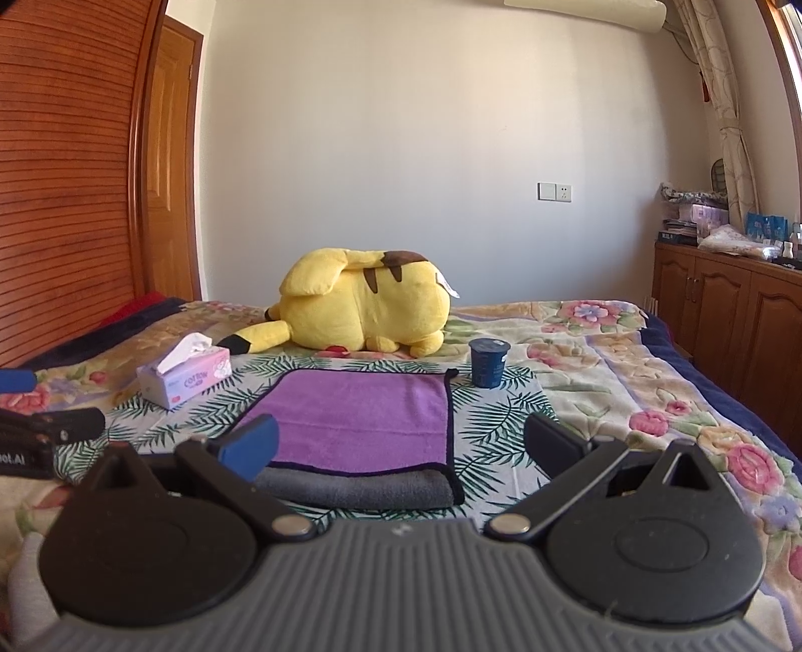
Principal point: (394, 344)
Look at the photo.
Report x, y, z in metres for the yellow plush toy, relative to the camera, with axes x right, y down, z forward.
(-0.113, -0.060, 0.785)
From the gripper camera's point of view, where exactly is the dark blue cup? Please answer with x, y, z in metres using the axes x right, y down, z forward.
(0.133, 0.040, 0.562)
